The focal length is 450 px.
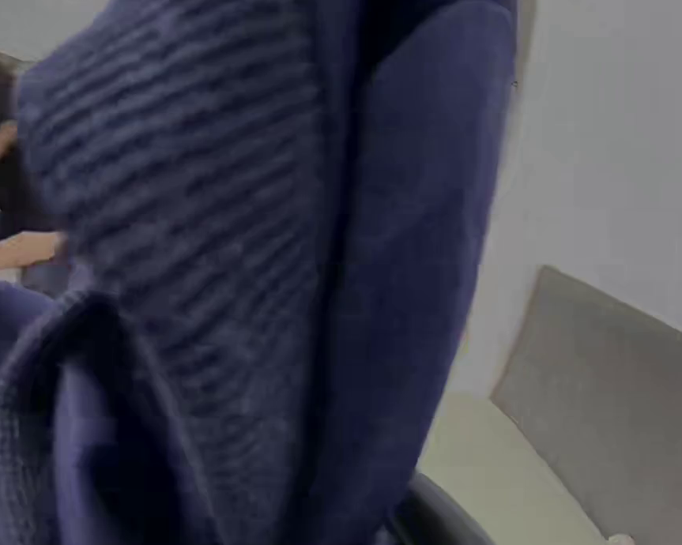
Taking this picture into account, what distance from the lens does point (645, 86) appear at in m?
0.882

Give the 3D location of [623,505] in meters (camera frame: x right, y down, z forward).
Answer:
(0.525, 0.412, 0.650)

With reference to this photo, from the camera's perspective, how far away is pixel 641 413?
68.6cm

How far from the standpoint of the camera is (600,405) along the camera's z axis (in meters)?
0.787

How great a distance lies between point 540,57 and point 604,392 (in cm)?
113.6

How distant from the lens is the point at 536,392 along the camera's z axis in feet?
3.251

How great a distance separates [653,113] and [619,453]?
73.6 cm

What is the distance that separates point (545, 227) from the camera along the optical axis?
4.058 feet

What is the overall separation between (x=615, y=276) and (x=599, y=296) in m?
0.092

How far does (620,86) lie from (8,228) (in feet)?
5.414

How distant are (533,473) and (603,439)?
0.547 feet

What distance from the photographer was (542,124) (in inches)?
52.02

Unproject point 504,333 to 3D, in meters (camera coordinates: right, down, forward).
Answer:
(0.504, 0.185, 1.324)

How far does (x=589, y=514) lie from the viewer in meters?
0.717

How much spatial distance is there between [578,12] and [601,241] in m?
0.755

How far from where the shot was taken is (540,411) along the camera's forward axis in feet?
3.137

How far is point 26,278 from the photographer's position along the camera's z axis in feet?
3.127

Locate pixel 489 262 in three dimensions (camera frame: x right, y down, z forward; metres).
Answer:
(0.518, -0.033, 1.523)
